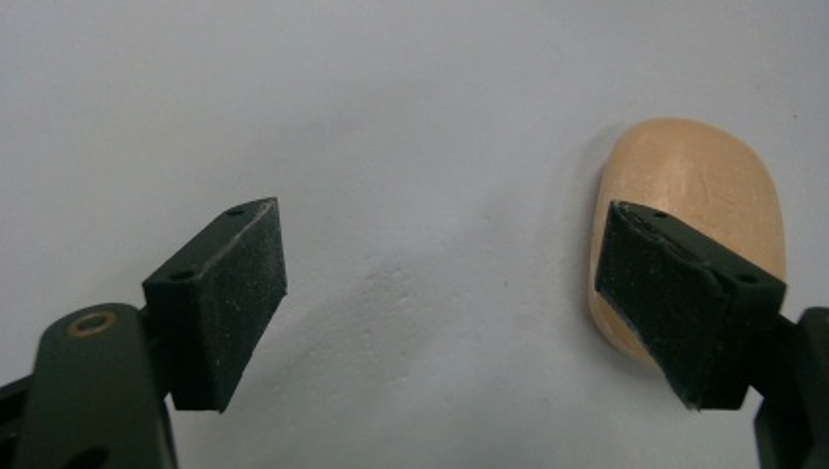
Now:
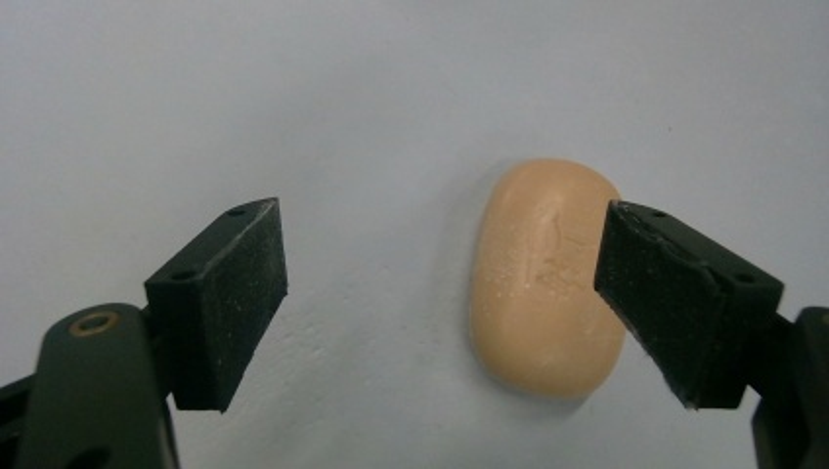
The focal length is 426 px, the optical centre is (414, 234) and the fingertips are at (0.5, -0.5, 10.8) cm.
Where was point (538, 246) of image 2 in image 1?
[682, 200]
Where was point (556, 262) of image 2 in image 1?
[703, 219]
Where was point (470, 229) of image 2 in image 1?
[580, 190]
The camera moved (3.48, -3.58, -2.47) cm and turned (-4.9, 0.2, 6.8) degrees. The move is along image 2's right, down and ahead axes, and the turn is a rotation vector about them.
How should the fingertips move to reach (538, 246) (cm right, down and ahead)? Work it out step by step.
Match in image 1: (682, 200)
Lens distortion: small
Corrected for the turn = (682, 200) rotated by (4.9, -0.2, -6.8) degrees = (675, 131)
Shift in x = 675 - 538 = 137 px
Pixels from centre = 675 - 414 = 261 px
Depth = (focal length × move right - pixels from centre × move ahead) / shift = (426 × 3.48 - 261 × (-2.47)) / 137 = (1482.48 - (-644.67)) / 137 = 2127.15 / 137 = 15.5 cm
Right of the camera = (x - centre x) × depth / focal length = (538 - 414) × 15.5 / 426 = 4.5 cm
Down from the camera = (y - centre y) × depth / focal length = (246 - 234) × 15.5 / 426 = 0.4 cm
From the fingertips = (right, down, depth) - fingertips = (4.5, 0.4, 15.5) - (0.5, -0.5, 10.8) = (4.0, 0.9, 4.7) cm
Between the fingers? no
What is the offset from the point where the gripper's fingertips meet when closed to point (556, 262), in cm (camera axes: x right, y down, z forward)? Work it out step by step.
Match in image 1: (703, 219)
Lens distortion: small
Corrected for the turn = (703, 219) rotated by (4.9, -0.2, -6.8) degrees = (698, 148)
Shift in x = 698 - 556 = 142 px
Pixels from centre = 698 - 414 = 284 px
Depth = (focal length × move right - pixels from centre × move ahead) / shift = (426 × 3.48 - 284 × (-2.47)) / 142 = (1482.48 - (-701.48)) / 142 = 2183.96 / 142 = 15.4 cm
Right of the camera = (x - centre x) × depth / focal length = (556 - 414) × 15.4 / 426 = 5.1 cm
Down from the camera = (y - centre y) × depth / focal length = (262 - 234) × 15.4 / 426 = 1.0 cm
From the fingertips = (right, down, depth) - fingertips = (5.1, 1.0, 15.4) - (0.5, -0.5, 10.8) = (4.6, 1.5, 4.6) cm
Between the fingers? no
